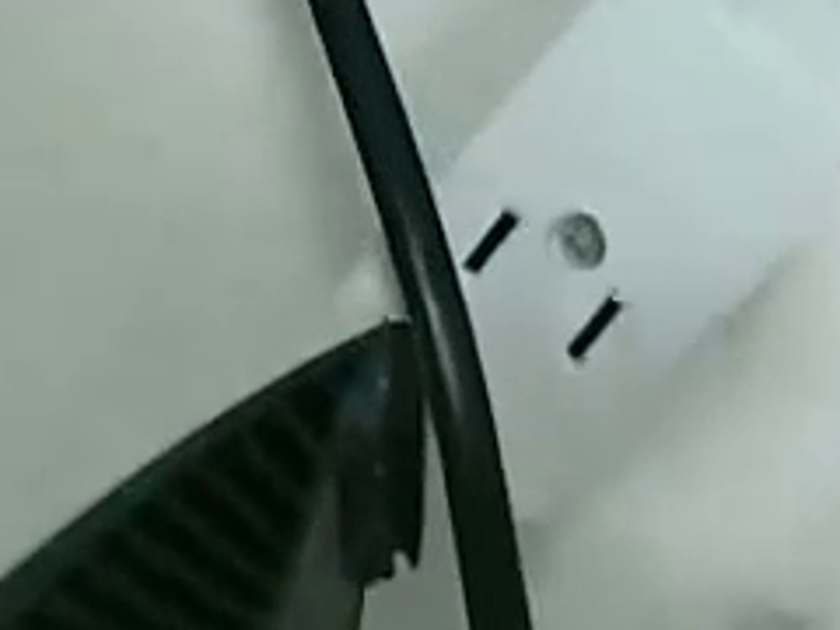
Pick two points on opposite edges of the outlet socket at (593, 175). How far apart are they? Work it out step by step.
Actual span ≈ 3.1 cm
Edges: (505, 98), (740, 303)
Span in pixels = √((740 − 505)² + (303 − 98)²) = 312 px
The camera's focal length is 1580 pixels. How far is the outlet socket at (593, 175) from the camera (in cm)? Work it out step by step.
Depth = focal length × actual span ÷ span in pixels = 1580 × 3.1 ÷ 312 = 15.7 cm
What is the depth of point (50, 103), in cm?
18.3
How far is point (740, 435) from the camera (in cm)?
16.5
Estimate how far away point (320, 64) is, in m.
0.174
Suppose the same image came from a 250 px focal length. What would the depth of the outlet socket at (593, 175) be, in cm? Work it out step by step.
Depth = focal length × actual span ÷ span in pixels = 250 × 3.1 ÷ 312 = 2.5 cm
